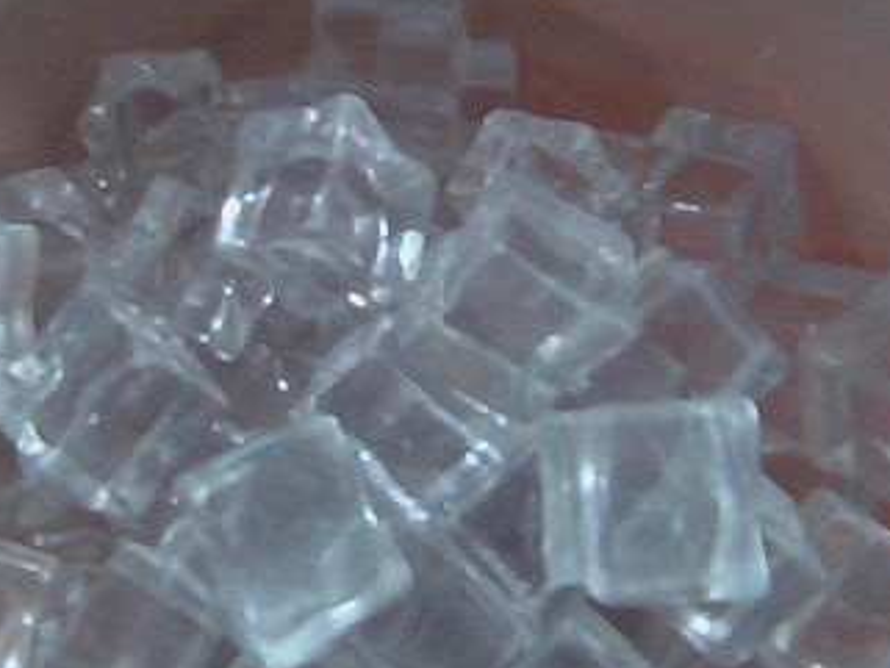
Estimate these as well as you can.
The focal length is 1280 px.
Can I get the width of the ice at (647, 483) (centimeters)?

In reality, the ice at (647, 483) is 2.5 cm wide.

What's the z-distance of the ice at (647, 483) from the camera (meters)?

From the viewpoint of this photo, the ice at (647, 483) is 0.153 m away.

